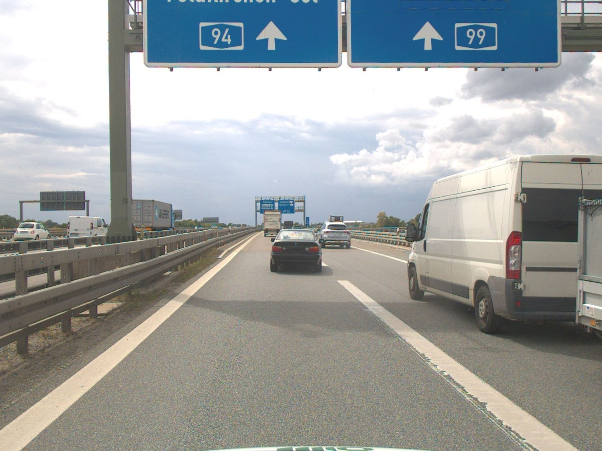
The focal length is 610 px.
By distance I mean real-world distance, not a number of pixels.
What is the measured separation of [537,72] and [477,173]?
22.0ft

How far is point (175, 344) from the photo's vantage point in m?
7.77

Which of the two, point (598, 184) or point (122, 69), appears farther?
point (122, 69)

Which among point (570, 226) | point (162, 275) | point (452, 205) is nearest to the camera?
point (570, 226)

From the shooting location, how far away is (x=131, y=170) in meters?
15.2

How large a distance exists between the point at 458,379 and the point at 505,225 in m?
2.88

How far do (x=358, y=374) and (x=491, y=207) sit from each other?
12.4ft

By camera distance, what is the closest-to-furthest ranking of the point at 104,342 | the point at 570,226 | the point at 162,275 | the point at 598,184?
the point at 570,226 → the point at 598,184 → the point at 104,342 → the point at 162,275

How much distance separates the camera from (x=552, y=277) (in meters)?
7.43

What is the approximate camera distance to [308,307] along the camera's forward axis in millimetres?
11303

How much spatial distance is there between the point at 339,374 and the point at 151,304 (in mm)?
6149

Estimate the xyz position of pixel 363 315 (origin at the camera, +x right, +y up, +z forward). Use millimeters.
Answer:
(1080, -1475, 10526)

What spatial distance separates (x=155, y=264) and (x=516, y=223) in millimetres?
7717

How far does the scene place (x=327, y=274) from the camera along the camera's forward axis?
18723 millimetres

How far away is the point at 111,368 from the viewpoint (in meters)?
6.73

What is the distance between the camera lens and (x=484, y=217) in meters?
9.09

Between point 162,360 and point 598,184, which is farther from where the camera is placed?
point 598,184

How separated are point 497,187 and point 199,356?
15.5ft

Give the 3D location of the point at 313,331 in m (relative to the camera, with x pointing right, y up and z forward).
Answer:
(0.17, -1.45, 8.69)

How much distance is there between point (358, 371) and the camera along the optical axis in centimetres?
644

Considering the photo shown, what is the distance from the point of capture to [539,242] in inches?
307

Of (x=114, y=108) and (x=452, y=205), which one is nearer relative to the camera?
(x=452, y=205)

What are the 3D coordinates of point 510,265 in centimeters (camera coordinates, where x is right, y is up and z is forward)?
(278, -51, 811)
